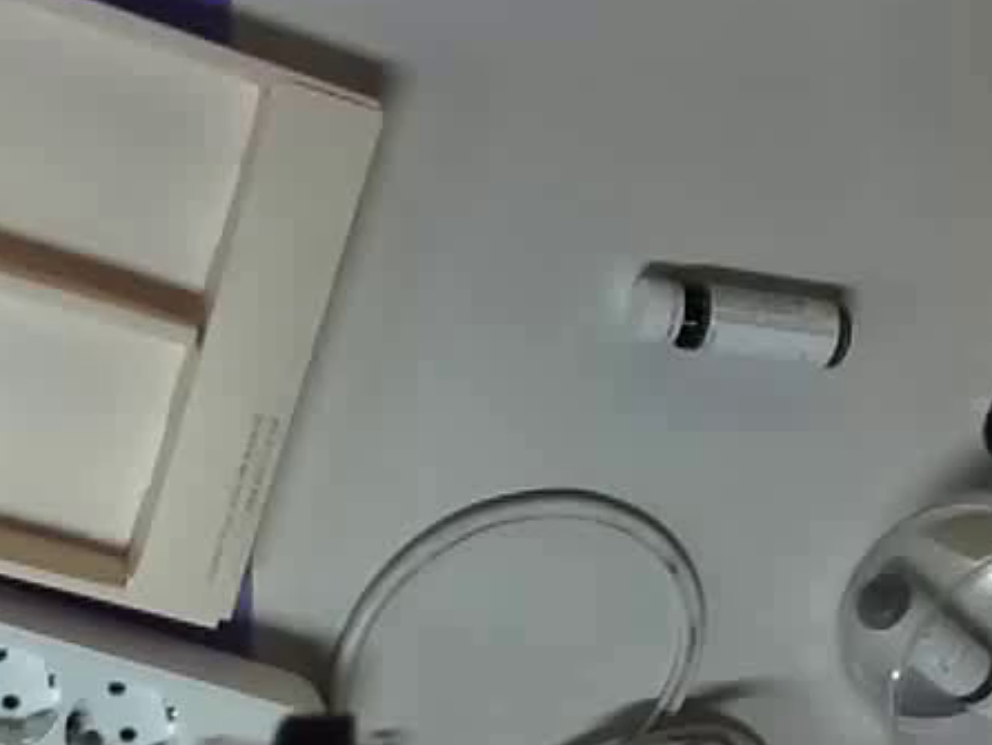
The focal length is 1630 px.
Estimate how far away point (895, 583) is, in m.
0.655
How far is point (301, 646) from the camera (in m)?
0.619
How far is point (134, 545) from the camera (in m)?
0.584
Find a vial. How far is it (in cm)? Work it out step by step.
Position in the image: (770, 321)
Edge pixels: (627, 302), (849, 332)
Apparent size = √((849 − 627)² + (332 − 302)²) = 224 px
True size ≈ 8.5 cm
Distance = focal length × true size ÷ apparent size = 1630 × 8.5 ÷ 224 = 61.9 cm
